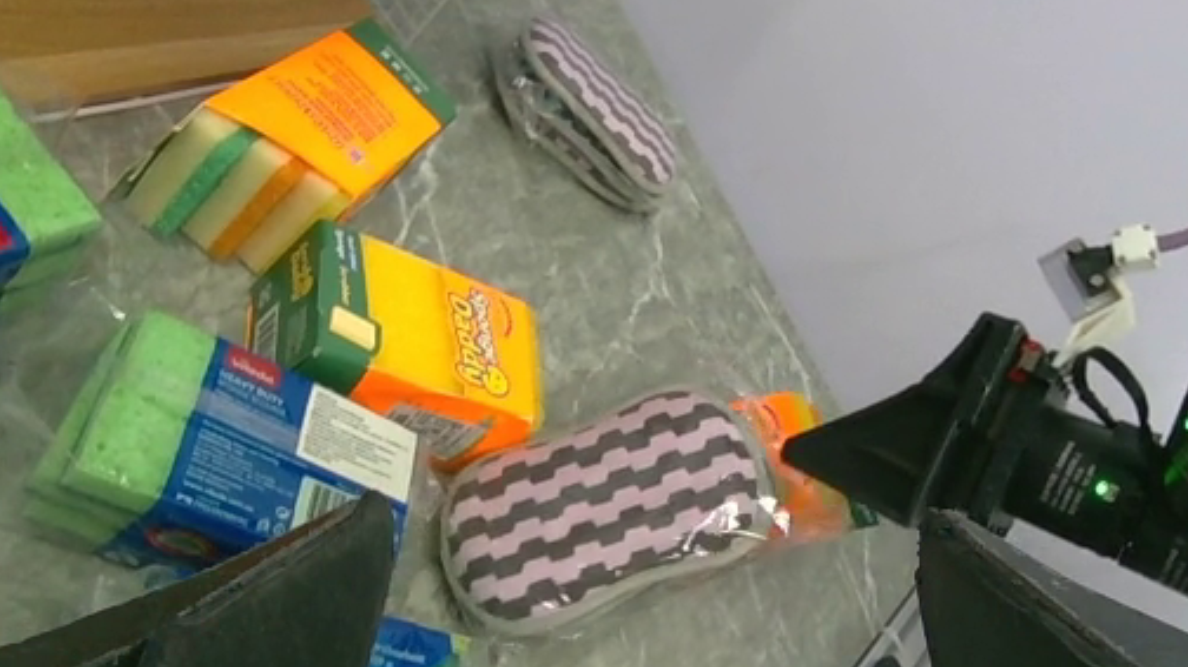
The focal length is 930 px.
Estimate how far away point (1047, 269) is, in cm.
44.0
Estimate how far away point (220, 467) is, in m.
0.32
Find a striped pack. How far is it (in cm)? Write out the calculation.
Location: (562, 97)
Edge pixels: (507, 45), (663, 195)
Span in pixels = √((663 − 507)² + (195 − 45)²) = 216 px
True span ≈ 15.0 cm
Distance = focal length × true span / span in pixels = 930 × 15.0 / 216 = 64.6 cm
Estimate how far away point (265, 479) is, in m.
0.33
